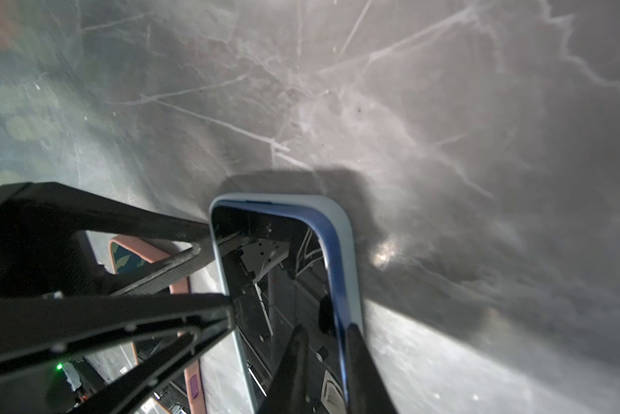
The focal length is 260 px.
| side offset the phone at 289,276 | left: 1.3cm |
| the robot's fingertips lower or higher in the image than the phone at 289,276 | lower |
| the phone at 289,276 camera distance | 11.3cm |
